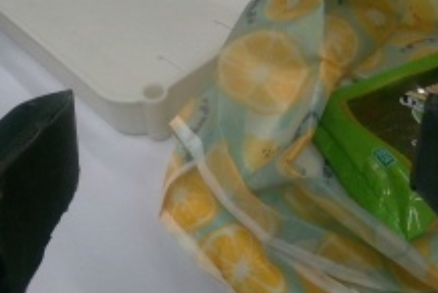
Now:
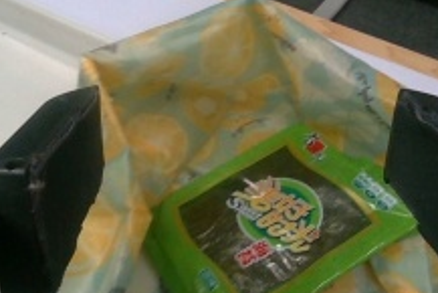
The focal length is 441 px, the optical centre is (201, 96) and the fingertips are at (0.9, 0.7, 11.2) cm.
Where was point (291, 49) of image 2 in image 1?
out of view
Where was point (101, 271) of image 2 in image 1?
[290, 113]
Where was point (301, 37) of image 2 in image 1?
out of view
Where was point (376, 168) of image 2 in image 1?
out of view
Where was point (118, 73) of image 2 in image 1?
out of view
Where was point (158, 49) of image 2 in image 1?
out of view
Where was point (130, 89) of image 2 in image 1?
out of view
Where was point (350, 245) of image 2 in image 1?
out of view
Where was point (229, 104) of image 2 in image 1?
[397, 23]
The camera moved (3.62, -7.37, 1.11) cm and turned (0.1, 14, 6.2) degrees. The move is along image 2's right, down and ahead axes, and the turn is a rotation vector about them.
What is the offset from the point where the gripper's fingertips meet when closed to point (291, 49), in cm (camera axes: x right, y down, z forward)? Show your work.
In image 1: out of view, so can't triangulate
Depth ≈ 26.0 cm
Right of the camera = (x - centre x) * depth / focal length = (291 - 201) * 26.0 / 441 = 5.3 cm
Down from the camera = (y - centre y) * depth / focal length = (49 - 96) * 26.0 / 441 = -2.8 cm
From the fingertips = (right, down, depth) - fingertips = (5.3, -2.8, 26.0) - (0.9, 0.7, 11.2) = (4.4, -3.5, 14.8) cm
Between the fingers? no
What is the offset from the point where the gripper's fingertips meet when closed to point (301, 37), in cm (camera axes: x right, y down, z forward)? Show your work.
In image 1: out of view, so can't triangulate
Depth ≈ 25.7 cm
Right of the camera = (x - centre x) * depth / focal length = (301 - 201) * 25.7 / 441 = 5.8 cm
Down from the camera = (y - centre y) * depth / focal length = (37 - 96) * 25.7 / 441 = -3.4 cm
From the fingertips = (right, down, depth) - fingertips = (5.8, -3.4, 25.7) - (0.9, 0.7, 11.2) = (4.9, -4.1, 14.5) cm
Between the fingers? no
